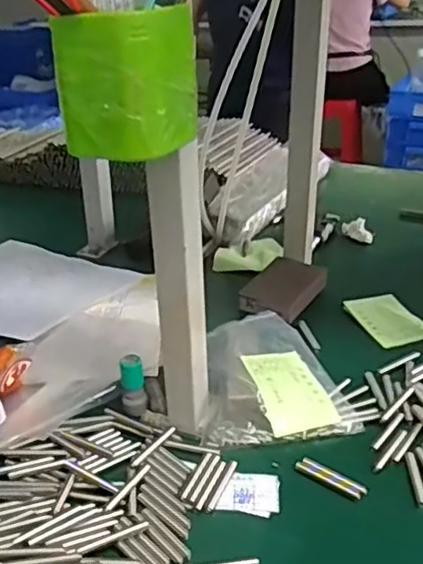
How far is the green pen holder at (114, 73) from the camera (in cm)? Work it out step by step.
Edge pixels: (123, 10), (123, 162)
True size ≈ 9.4 cm
Size in pixels = 162 - 10 = 152 px
Focal length ≈ 640 px
Depth = focal length * true size / size in pixels = 640 * 9.4 / 152 = 39.6 cm
